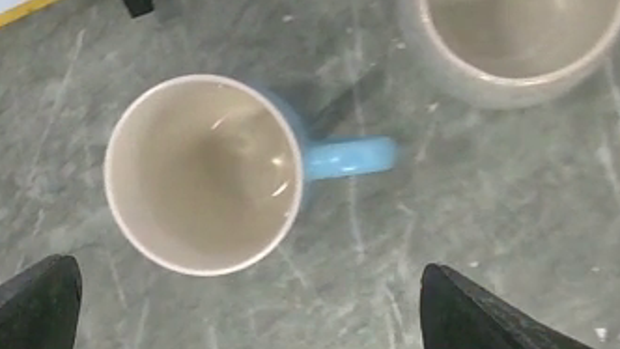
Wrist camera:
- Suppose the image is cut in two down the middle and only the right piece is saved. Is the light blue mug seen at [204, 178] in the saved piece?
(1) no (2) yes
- (1)
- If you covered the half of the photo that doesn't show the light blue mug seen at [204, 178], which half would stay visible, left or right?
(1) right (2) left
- (2)
